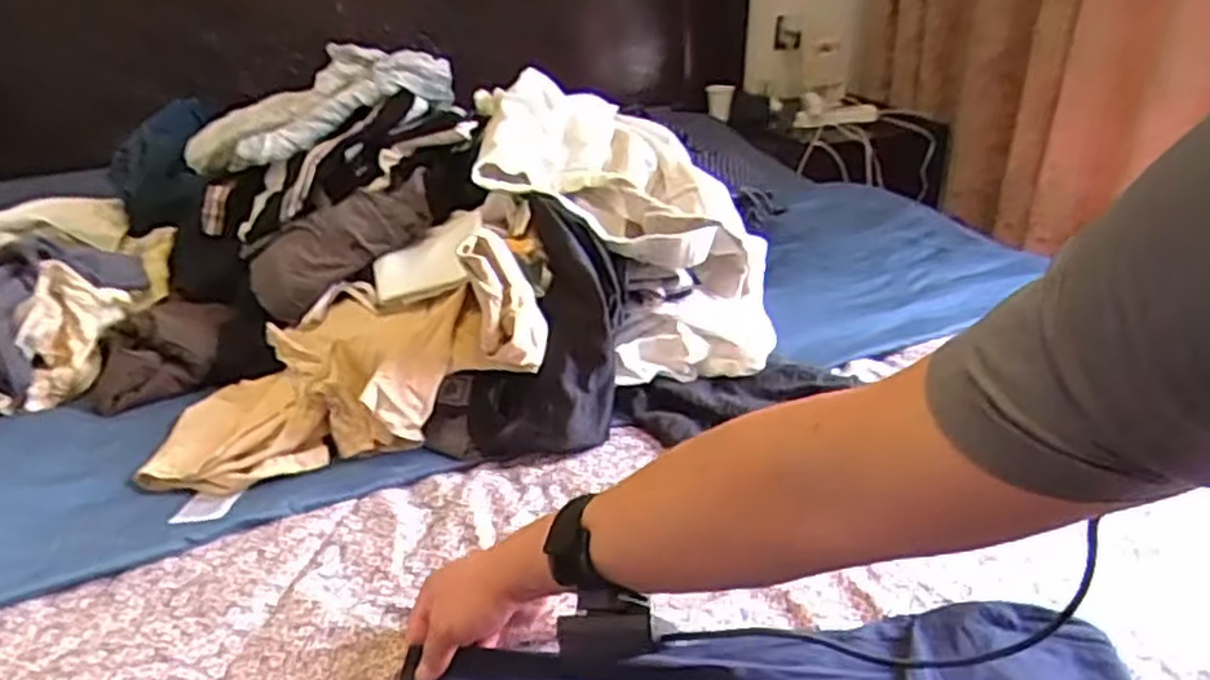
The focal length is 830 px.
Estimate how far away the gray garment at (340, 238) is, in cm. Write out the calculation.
Endpoints: (255, 299), (423, 181)
Real size ≈ 22.0 cm
Size in pixels = √((423 - 255)² + (299 - 181)²) = 205 px
Distance from the camera = focal length × real size / size in pixels = 830 × 22.0 / 205 = 89.1 cm
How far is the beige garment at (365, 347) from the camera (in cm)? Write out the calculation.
Endpoints: (133, 478), (527, 303)
Real size ≈ 41.2 cm
Size in pixels = √((527 - 133)² + (478 - 303)²) = 431 px
Distance from the camera = focal length × real size / size in pixels = 830 × 41.2 / 431 = 79.3 cm
